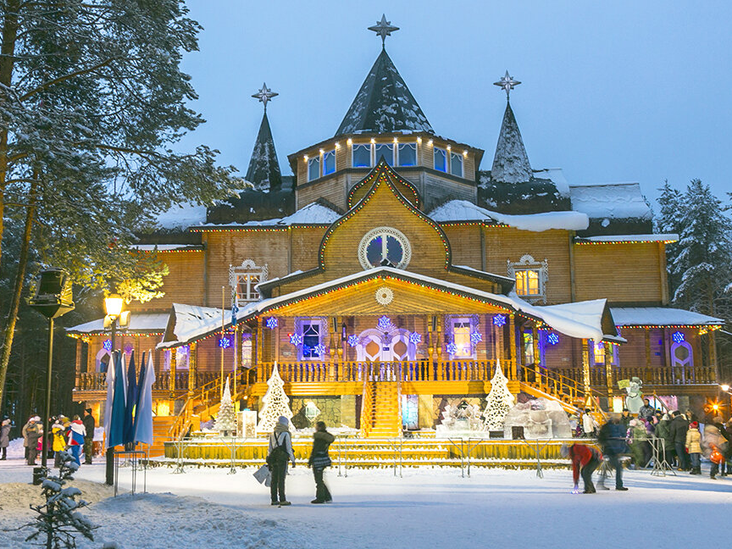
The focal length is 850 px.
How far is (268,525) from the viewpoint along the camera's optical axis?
10612mm

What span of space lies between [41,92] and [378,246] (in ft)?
61.3

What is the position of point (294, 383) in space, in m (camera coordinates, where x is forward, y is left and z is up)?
(29.12, 2.46, -3.74)

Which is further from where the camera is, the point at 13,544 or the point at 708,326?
the point at 708,326

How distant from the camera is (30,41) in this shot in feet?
52.8

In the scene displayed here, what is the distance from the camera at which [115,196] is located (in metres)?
16.2

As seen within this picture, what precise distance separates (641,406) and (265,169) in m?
23.8

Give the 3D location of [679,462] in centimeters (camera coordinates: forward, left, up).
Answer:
(2083, -769, -460)

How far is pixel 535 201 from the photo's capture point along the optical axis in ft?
123

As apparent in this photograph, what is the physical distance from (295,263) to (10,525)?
86.5 feet

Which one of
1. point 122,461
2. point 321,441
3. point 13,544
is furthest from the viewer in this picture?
point 122,461

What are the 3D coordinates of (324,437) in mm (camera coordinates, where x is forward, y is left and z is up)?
(14536, 704, -2795)

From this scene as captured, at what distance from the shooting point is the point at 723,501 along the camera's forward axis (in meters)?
13.9

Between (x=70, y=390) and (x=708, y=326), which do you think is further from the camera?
(x=70, y=390)

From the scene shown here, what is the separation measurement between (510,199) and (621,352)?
8.19 meters

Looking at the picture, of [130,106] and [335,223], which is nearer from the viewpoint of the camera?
[130,106]

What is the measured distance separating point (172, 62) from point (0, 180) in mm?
3777

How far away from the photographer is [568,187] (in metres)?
39.5

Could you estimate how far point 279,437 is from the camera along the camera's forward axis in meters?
14.1

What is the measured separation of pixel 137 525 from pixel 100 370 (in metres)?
27.2

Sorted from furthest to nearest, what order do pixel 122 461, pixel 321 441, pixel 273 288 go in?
pixel 273 288
pixel 122 461
pixel 321 441

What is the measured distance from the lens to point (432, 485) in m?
17.2

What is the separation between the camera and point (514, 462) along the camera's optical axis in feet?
70.4
